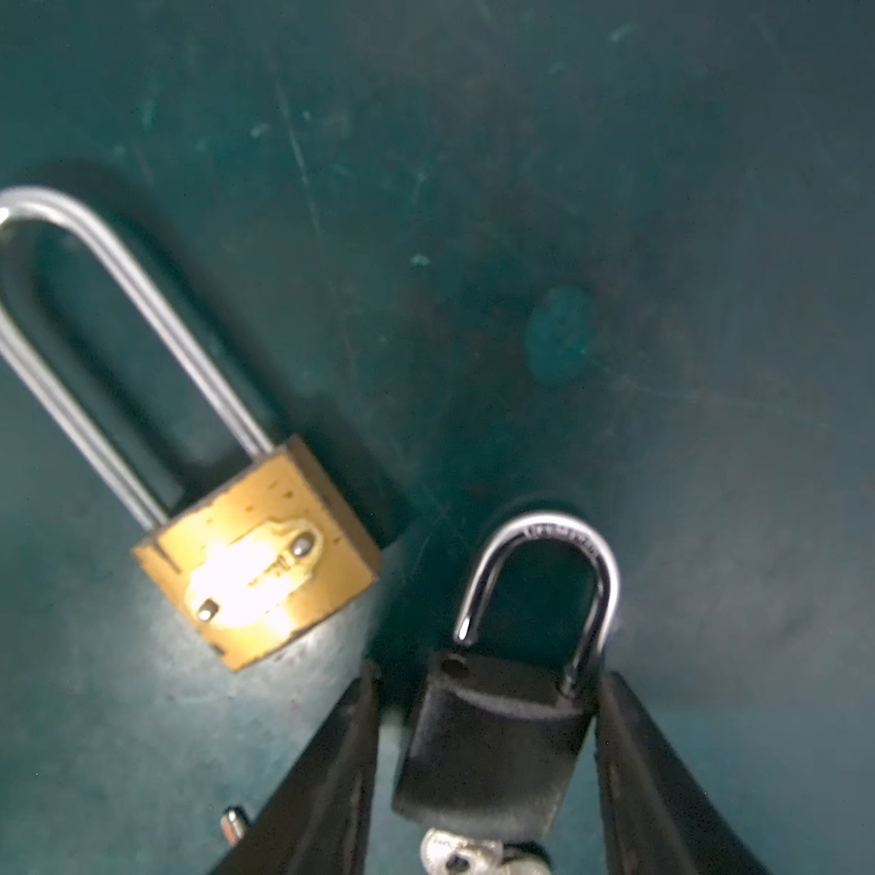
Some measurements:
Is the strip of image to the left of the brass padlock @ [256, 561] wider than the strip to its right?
no

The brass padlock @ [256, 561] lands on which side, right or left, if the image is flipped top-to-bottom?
left

